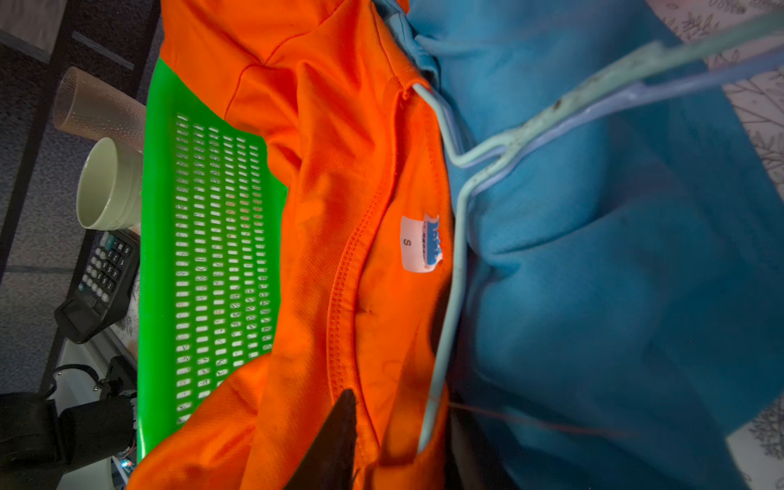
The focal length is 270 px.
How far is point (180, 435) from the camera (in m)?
0.170
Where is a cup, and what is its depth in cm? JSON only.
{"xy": [99, 192], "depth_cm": 39.4}
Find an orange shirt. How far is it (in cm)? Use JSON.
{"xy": [300, 70], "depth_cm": 19.0}
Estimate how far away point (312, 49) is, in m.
0.183
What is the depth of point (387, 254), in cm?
13.8
